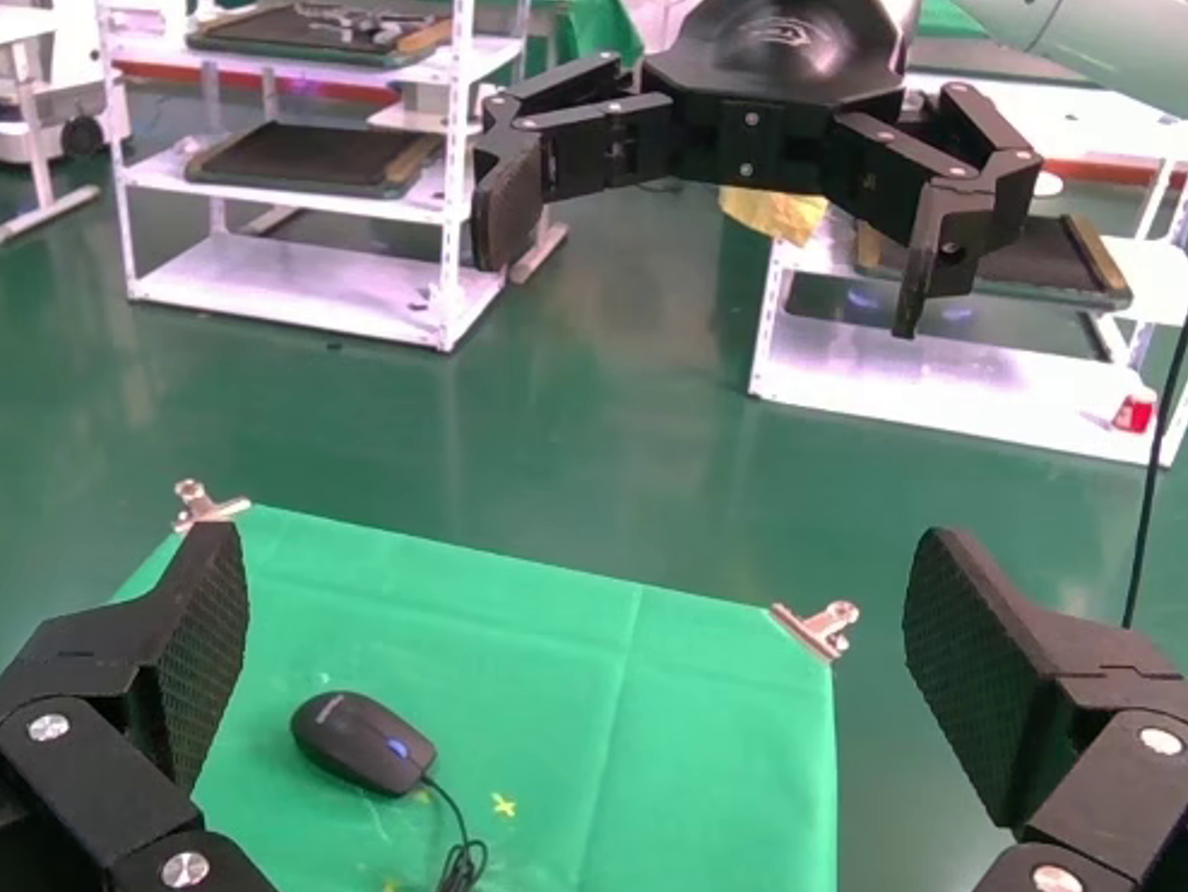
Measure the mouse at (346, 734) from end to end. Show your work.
Physical size ≈ 9.5 cm
Edge pixels: (298, 710), (425, 773)
Apparent size = √((425 − 298)² + (773 − 710)²) = 142 px
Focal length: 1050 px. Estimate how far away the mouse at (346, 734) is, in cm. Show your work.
Depth = focal length × physical size / apparent size = 1050 × 9.5 / 142 = 70.2 cm
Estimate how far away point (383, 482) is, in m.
2.193
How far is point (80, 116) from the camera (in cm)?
363.3
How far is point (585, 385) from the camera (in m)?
2.564
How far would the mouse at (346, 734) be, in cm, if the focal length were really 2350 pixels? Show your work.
Depth = focal length × physical size / apparent size = 2350 × 9.5 / 142 = 157.2 cm
